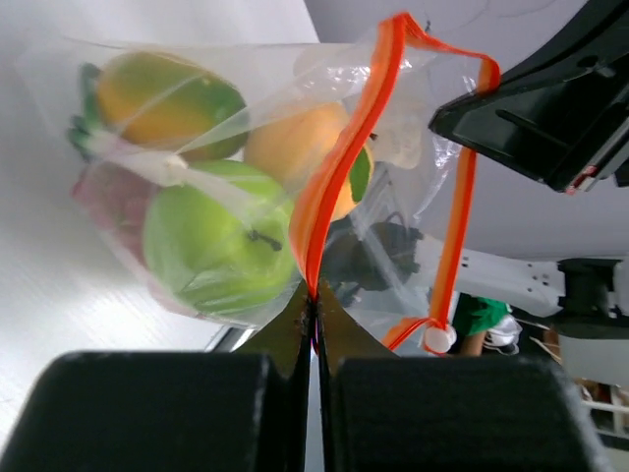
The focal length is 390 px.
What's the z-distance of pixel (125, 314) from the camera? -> 13.3 inches
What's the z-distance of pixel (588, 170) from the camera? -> 8.2 inches
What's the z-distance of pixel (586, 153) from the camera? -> 8.2 inches
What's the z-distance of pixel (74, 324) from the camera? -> 11.9 inches
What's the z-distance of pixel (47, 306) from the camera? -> 11.3 inches
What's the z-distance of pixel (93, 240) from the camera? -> 12.5 inches
